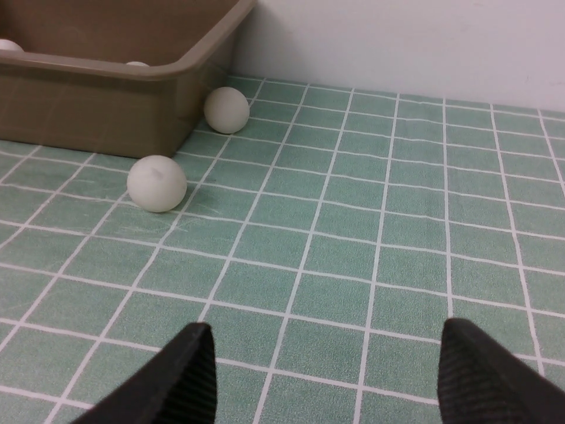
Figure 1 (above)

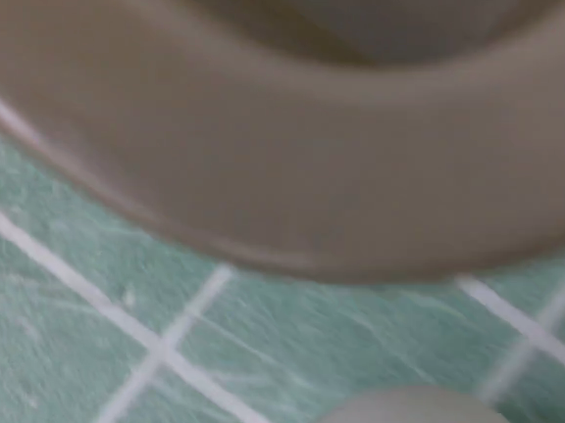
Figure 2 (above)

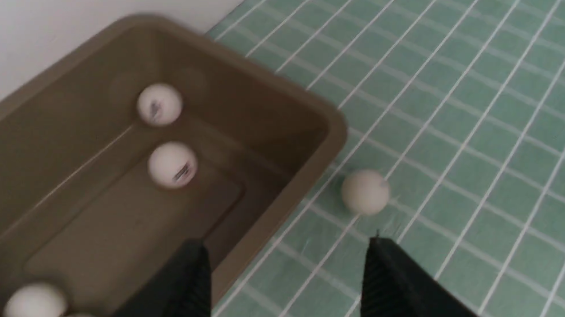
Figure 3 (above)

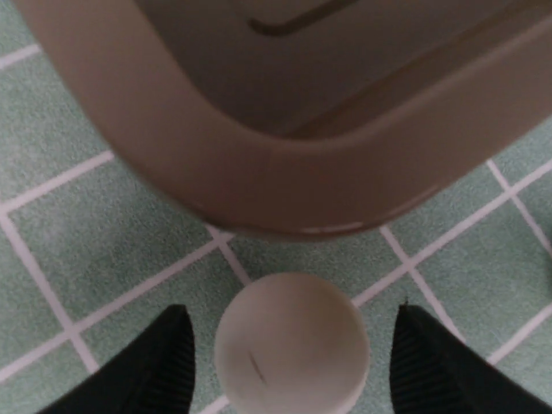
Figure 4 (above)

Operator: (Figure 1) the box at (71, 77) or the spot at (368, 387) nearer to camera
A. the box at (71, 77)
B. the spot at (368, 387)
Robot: B
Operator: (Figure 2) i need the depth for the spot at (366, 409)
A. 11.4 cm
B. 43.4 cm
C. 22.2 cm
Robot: A
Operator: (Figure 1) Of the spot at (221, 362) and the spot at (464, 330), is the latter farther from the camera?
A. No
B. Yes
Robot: A
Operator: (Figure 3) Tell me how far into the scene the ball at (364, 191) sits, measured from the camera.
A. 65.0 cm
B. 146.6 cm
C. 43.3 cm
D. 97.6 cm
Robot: C
